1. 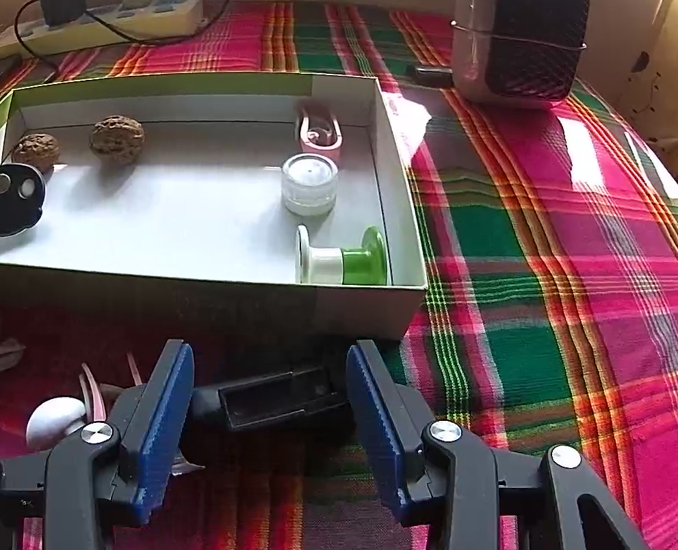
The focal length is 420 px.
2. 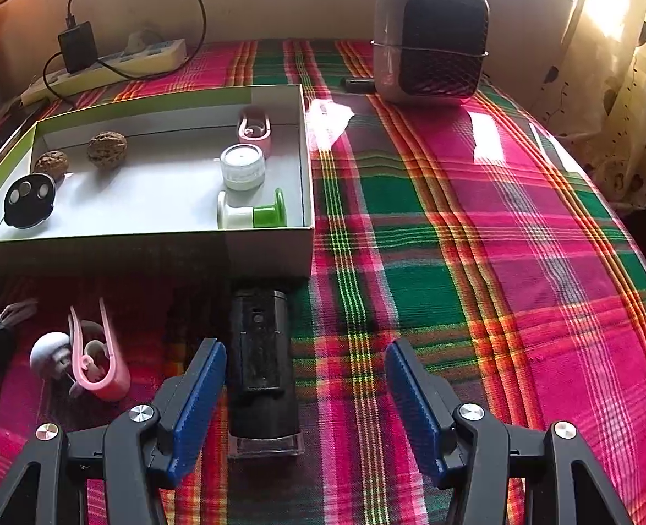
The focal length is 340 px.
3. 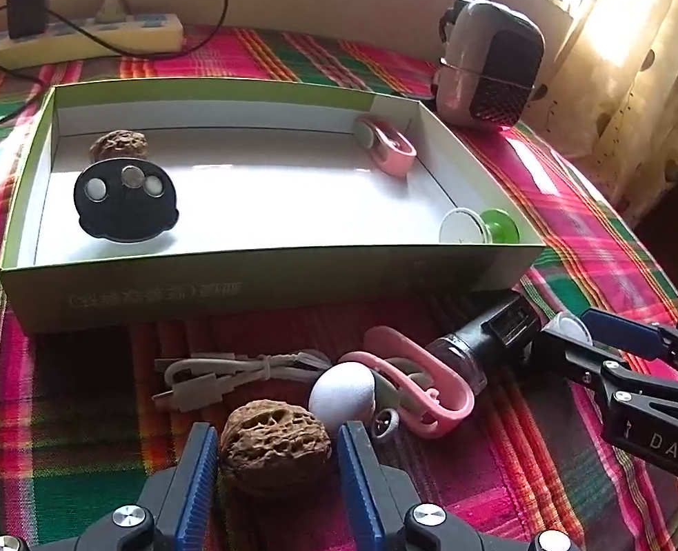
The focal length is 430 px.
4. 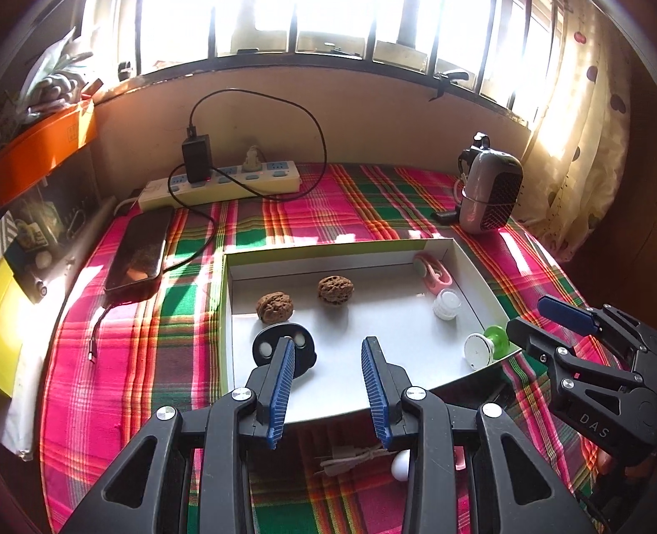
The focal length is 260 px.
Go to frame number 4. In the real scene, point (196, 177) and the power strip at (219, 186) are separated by 4 cm, point to point.
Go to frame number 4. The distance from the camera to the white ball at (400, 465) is 12 cm.
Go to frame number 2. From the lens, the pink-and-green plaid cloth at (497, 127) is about 30 cm away.
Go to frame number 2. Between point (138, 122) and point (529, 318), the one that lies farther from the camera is point (138, 122).
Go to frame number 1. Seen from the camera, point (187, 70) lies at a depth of 29 cm.
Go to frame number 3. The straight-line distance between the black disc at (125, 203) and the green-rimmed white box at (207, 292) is 6 cm.
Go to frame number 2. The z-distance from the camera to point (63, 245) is 13 cm.
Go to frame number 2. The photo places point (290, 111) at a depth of 24 cm.
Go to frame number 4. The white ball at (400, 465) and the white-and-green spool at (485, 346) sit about 11 cm from each other.
